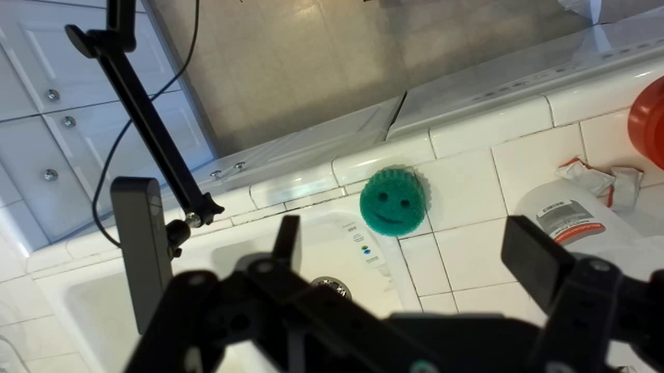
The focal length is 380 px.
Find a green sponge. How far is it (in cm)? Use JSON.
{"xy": [392, 207], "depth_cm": 55.9}
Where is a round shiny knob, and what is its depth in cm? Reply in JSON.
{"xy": [49, 174], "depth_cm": 93.0}
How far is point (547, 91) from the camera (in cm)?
52.0
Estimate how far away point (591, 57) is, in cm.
64.2
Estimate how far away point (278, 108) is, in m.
1.569
